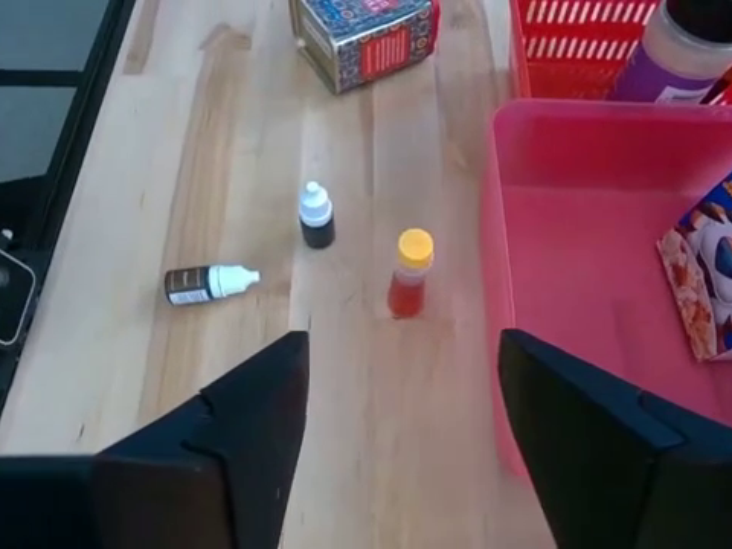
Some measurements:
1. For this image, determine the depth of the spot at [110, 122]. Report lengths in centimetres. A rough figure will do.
33
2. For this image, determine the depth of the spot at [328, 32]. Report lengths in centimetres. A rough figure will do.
31
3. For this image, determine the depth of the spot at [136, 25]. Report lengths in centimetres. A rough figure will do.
38
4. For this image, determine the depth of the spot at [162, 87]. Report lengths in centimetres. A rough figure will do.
35
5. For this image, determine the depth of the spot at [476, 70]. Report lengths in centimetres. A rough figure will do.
35
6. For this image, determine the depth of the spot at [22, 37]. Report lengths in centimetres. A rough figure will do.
156
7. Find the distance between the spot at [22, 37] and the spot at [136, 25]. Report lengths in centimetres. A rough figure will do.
159
